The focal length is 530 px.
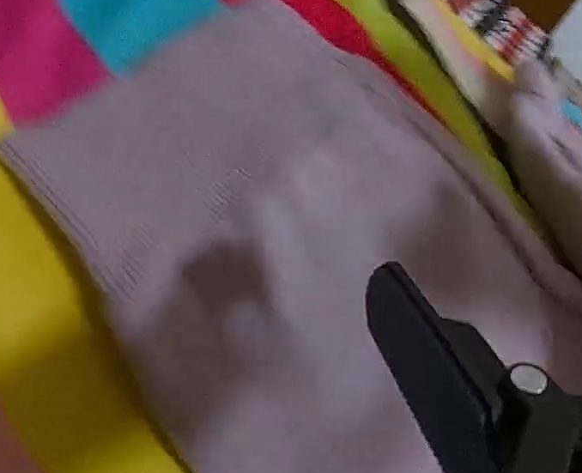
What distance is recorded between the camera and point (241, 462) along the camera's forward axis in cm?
12.9

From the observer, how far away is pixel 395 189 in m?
0.19

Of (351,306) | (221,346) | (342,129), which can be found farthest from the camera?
(342,129)

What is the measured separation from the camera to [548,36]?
1.37m

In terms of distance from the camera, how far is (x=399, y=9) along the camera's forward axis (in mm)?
295

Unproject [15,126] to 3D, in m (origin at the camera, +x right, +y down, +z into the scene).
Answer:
(-0.083, -0.032, 0.142)

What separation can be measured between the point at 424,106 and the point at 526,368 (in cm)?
17.9

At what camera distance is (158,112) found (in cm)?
16.4

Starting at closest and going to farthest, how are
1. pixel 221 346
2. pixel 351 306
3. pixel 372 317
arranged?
pixel 372 317 < pixel 221 346 < pixel 351 306

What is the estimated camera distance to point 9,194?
13.5cm

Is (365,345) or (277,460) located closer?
(277,460)

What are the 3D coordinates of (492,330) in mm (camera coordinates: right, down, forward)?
(77, 38, 191)

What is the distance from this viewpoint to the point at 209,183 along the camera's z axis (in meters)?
0.16

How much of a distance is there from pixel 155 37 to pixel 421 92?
0.427ft

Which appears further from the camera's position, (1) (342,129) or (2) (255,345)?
(1) (342,129)

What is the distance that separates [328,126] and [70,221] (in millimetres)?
101

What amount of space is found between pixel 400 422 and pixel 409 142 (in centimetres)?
10.9

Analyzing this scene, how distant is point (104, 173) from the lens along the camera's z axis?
146 mm

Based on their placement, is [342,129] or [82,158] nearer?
[82,158]

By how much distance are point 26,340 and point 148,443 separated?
0.133ft

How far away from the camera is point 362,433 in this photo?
14.6 cm

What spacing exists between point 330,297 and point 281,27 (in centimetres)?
11.3

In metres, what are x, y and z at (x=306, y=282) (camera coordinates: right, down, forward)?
(0.005, 0.014, 0.160)
